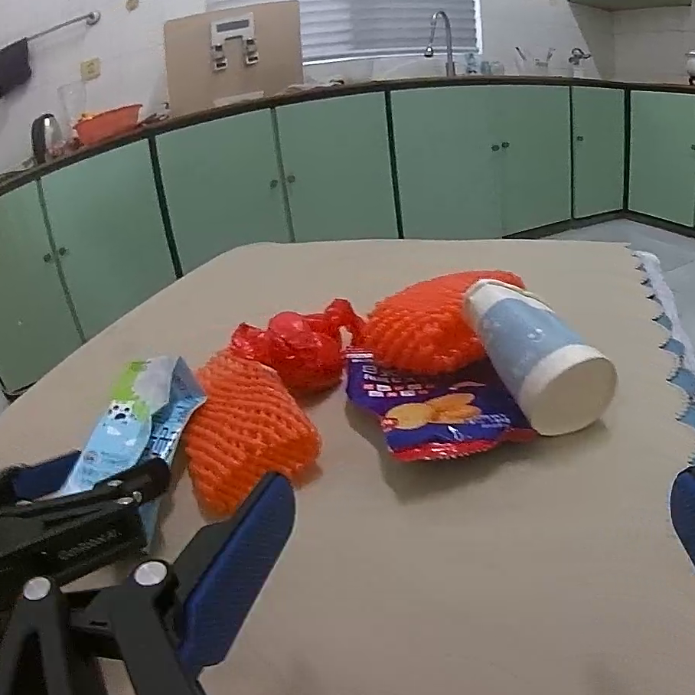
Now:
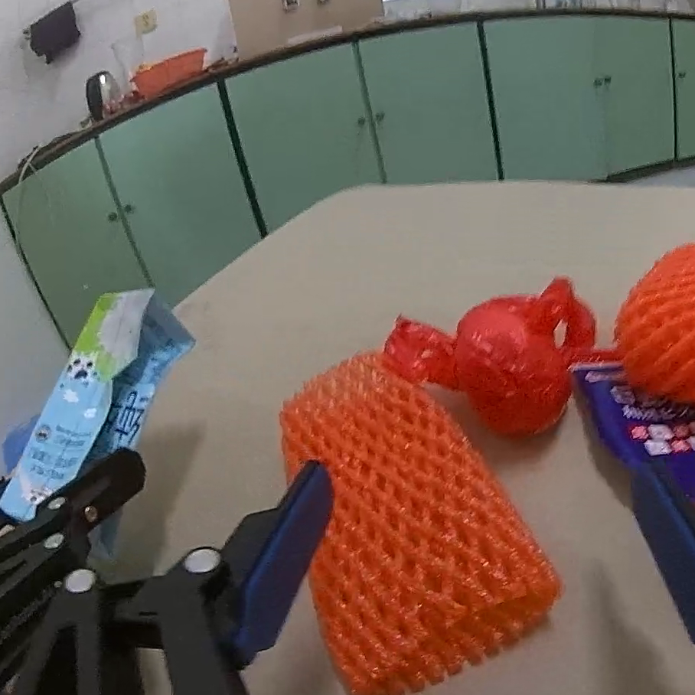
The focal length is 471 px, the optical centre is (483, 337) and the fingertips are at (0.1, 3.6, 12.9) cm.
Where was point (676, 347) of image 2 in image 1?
[389, 332]
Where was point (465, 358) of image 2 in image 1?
[269, 338]
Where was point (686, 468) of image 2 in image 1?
[386, 403]
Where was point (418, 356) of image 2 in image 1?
[251, 344]
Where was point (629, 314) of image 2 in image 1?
[372, 317]
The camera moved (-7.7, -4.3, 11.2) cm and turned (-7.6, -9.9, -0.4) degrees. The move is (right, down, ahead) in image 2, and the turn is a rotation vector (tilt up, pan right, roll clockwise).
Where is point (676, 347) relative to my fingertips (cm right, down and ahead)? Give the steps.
In image 1: (389, 332)
Lens distortion: small
Without the rotation = (389, 332) rotated by (7.6, 9.9, 0.4) degrees = (471, 269)
Disparity in x = 471 - 676 = -205 px
Pixels from centre = 471 - 483 = -12 px
Depth = (focal length * move right - pixels from centre * move ahead) / disparity = (471 * (-7.7) - (-12) * 11.2) / (-205) = (-3626.7 - (-134.4)) / (-205) = -3492.3 / (-205) = 17.0 cm
Right of the camera: about 7.4 cm
Down from the camera: about 0.4 cm
From the fingertips = (right, down, depth) - fingertips = (7.4, 0.4, 17.0) - (0.1, 3.6, 12.9) = (7.3, -3.2, 4.1) cm
Between the fingers? no
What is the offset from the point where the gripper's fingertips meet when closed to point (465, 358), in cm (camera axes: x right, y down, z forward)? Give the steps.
In image 1: (269, 338)
Lens distortion: too large to triangulate
Depth by eye: about 17.1 cm
Right of the camera = (x - centre x) * depth / focal length = (465 - 483) * 17.1 / 471 = -0.7 cm
Down from the camera = (y - centre y) * depth / focal length = (358 - 337) * 17.1 / 471 = 0.8 cm
From the fingertips = (right, down, depth) - fingertips = (-0.7, 0.8, 17.1) - (0.1, 3.6, 12.9) = (-0.8, -2.8, 4.2) cm
Between the fingers? no
